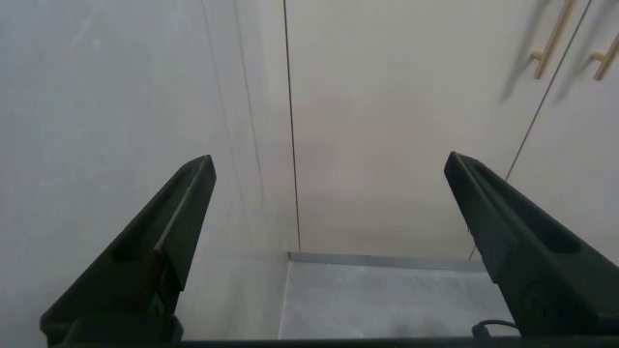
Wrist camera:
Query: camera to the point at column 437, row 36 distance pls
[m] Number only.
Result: 0.425
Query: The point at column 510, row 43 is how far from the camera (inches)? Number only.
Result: 16.9
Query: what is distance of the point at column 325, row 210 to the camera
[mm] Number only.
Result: 632
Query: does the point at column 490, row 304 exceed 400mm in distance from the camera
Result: yes
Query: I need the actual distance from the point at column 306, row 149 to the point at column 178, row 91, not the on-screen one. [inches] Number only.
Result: 13.9
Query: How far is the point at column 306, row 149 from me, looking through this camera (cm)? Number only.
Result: 54.4
